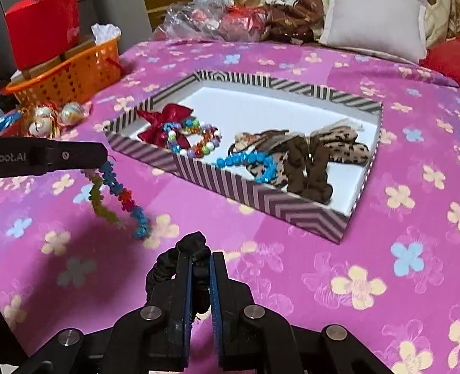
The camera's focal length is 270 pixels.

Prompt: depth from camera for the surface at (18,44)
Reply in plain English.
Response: 38.1cm from the camera.

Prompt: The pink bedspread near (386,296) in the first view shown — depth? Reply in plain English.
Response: About 16.9cm.

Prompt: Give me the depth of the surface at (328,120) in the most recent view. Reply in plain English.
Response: The depth is 35.2cm.

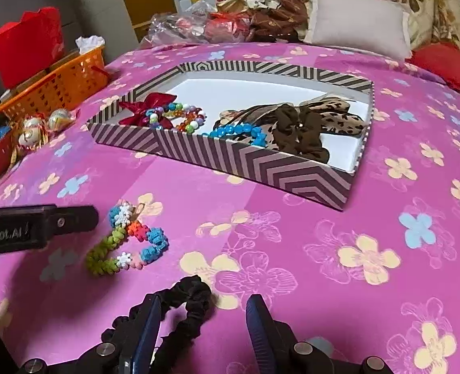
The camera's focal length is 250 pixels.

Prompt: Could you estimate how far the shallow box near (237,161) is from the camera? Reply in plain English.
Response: I'd say 20.1cm.

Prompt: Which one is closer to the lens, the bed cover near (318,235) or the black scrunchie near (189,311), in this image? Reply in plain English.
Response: That would be the black scrunchie.

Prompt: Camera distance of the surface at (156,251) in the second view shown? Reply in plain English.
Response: 16.2cm from the camera.

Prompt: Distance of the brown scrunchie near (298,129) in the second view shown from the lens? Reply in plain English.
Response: Its depth is about 22.4cm.

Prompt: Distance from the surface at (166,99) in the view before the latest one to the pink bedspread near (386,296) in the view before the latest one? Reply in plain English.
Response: Around 40.9cm, point to point.

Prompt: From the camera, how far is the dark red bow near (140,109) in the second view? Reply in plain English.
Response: I'd estimate 31.7cm.

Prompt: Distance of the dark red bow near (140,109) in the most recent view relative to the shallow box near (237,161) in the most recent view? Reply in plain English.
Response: Roughly 19.2cm.

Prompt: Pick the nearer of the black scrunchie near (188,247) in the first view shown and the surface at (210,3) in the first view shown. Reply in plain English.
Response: I'd say the black scrunchie near (188,247) in the first view shown.

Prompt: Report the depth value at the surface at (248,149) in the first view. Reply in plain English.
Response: That's 31.4cm.

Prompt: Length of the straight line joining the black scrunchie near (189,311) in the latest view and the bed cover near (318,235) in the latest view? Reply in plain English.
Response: I'd say 10.1cm.

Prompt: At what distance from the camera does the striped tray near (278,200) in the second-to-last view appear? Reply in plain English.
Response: Somewhere near 21.8cm.

